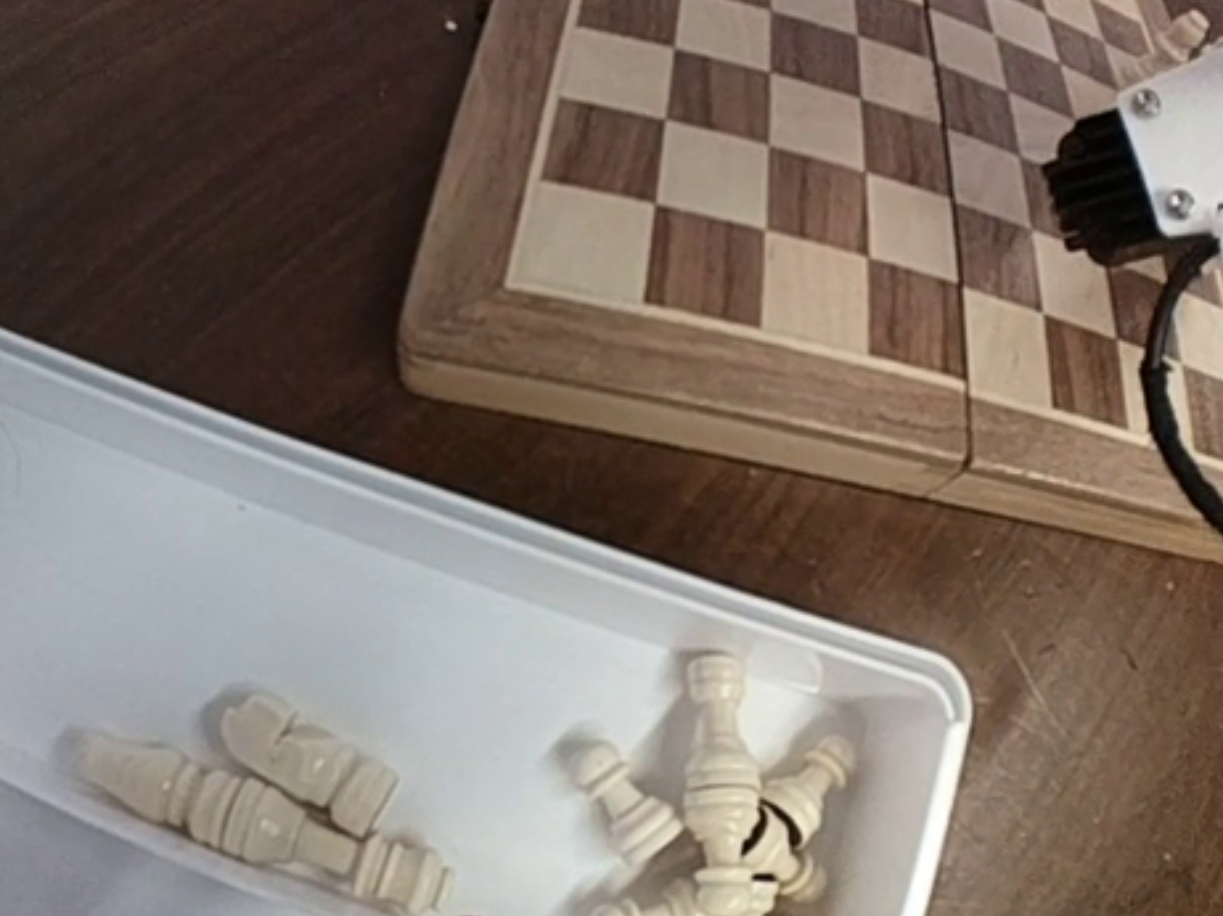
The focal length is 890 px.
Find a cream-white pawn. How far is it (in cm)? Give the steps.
Position in the image: (644, 822)
Edges: (583, 749), (660, 848)
Apparent size = √((660 - 583)² + (848 - 749)²) = 125 px
Physical size ≈ 2.7 cm
Depth = focal length × physical size / apparent size = 890 × 2.7 / 125 = 19.2 cm
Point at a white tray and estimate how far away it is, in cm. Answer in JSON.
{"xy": [9, 549], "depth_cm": 18.5}
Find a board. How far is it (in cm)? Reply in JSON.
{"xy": [784, 72], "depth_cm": 24.4}
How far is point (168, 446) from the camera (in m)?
0.179
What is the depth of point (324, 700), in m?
0.190
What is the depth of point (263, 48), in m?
0.246
